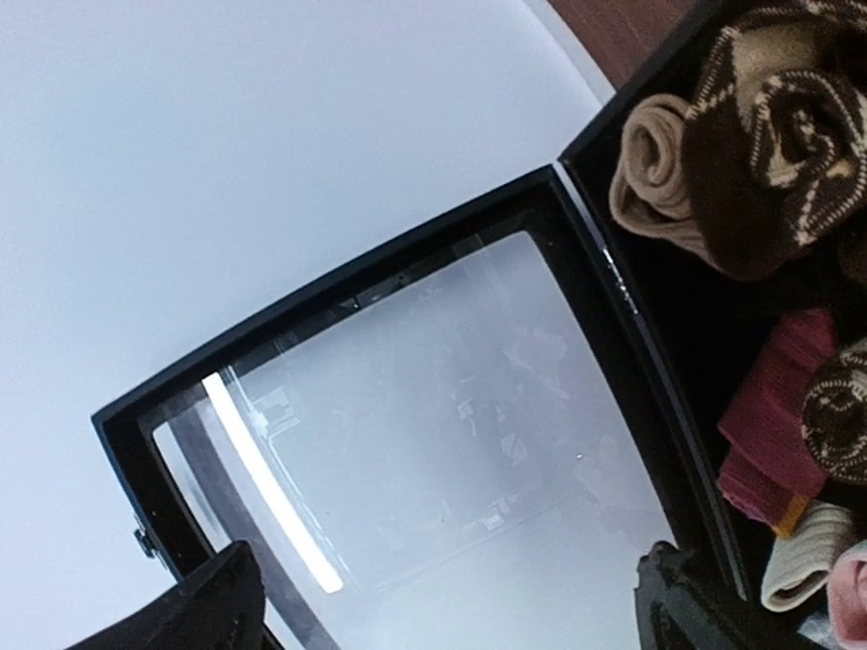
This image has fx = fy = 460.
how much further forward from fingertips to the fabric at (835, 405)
about 0.9 cm
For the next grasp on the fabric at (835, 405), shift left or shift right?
right
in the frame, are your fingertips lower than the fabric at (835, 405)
yes
